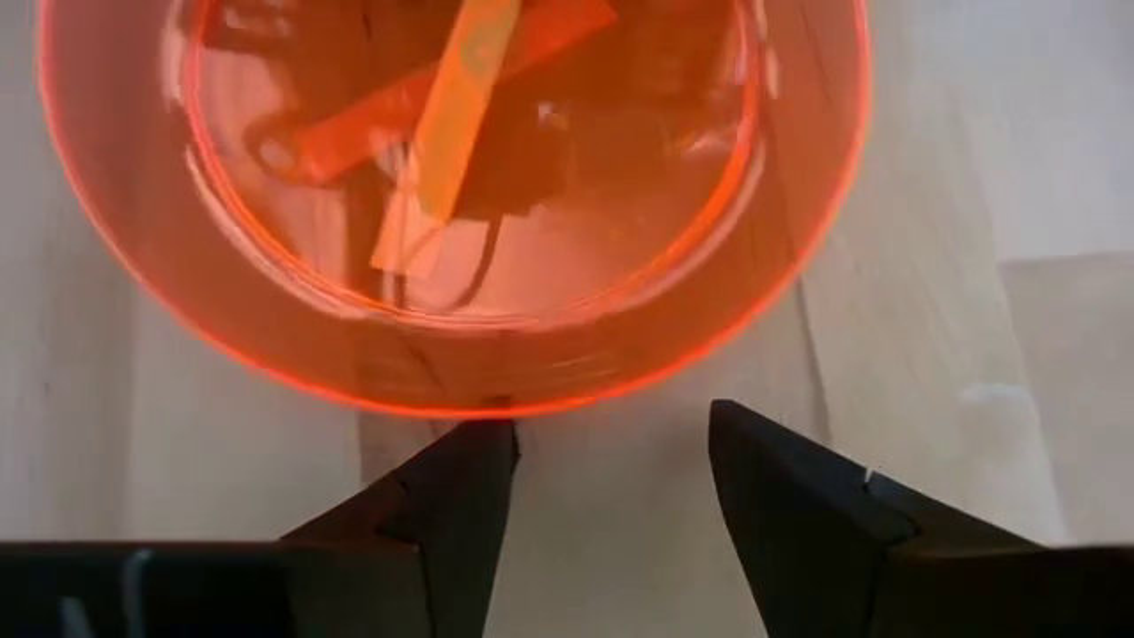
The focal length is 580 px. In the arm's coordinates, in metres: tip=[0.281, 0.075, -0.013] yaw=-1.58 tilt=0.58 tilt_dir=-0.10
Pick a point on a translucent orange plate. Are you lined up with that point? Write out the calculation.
Translucent orange plate: at (466, 202)
Going straight down, the gripper lands at: (616, 419)
Gap right in the picture ≈ -0.030 m
Gap up in the picture ≈ 0.043 m
Picture right, in the arm's axes = (cos(yaw), sin(yaw)) = (cos(-1.58), sin(-1.58)) = (-0.009, -1.000)
Picture up, in the arm's axes = (-sin(yaw), cos(yaw)) = (1.000, -0.009)
Move = gap right * picture right + gap up * picture up = -0.030 * (-0.009, -1.000) + 0.043 * (1.000, -0.009) = (0.043, 0.030) m
Goal = tip + move = (0.281, 0.075) + (0.043, 0.030) = (0.324, 0.105) m
Distance to move = sqrt(0.043^2 + 0.030^2) = 0.052 m
Lined up (within 0.02 m)? 0.052 >= 0.02, so no
